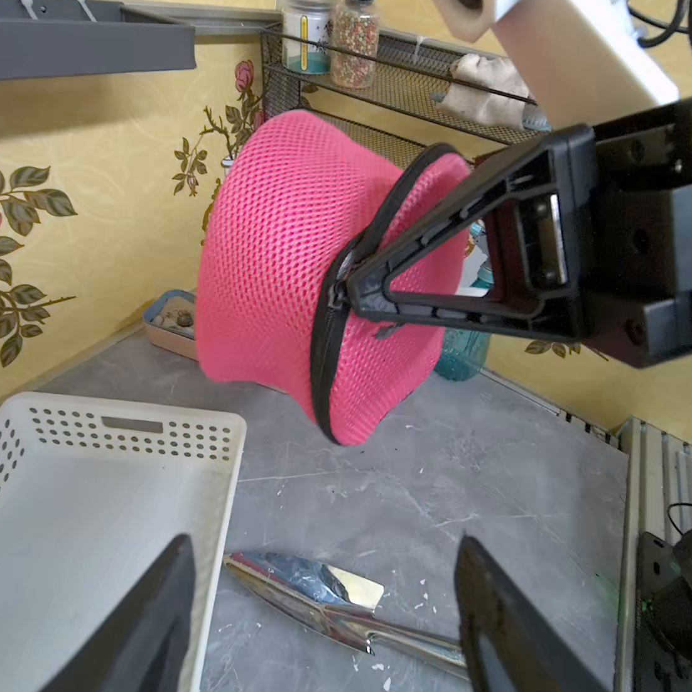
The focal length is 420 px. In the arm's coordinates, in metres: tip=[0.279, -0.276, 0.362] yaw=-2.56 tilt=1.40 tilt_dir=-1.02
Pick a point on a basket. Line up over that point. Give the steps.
Basket: pixel (130, 407)
Spot straight below the gripper: below the image
Gap right in the image: about -0.170 m
Gap up in the image: about 0.275 m
Image right, in the arm's axes = (cos(yaw), sin(yaw)) = (cos(-2.56), sin(-2.56)) = (-0.836, -0.549)
Image up, in the arm's axes = (-sin(yaw), cos(yaw)) = (0.549, -0.836)
Move = gap right * image right + gap up * image up = -0.170 * (-0.836, -0.549) + 0.275 * (0.549, -0.836) = (0.293, -0.137) m
Target = tip + move = (0.279, -0.276) + (0.293, -0.137) = (0.572, -0.413) m
Length of the move = sqrt(0.293^2 + (-0.137)^2) = 0.323 m
Already lined up (within 0.02 m)? 0.323 >= 0.02, so no
